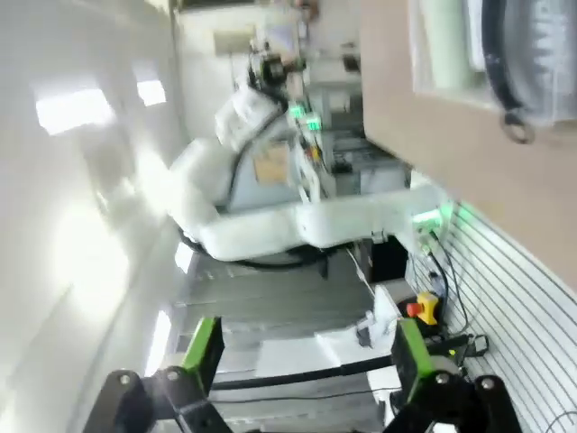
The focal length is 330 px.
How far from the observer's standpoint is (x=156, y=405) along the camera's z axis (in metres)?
0.096

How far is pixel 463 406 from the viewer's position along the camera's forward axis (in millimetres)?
79

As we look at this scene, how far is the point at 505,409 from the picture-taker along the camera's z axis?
0.223ft

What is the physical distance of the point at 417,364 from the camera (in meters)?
0.098

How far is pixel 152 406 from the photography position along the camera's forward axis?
96mm

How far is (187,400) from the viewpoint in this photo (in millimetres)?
88
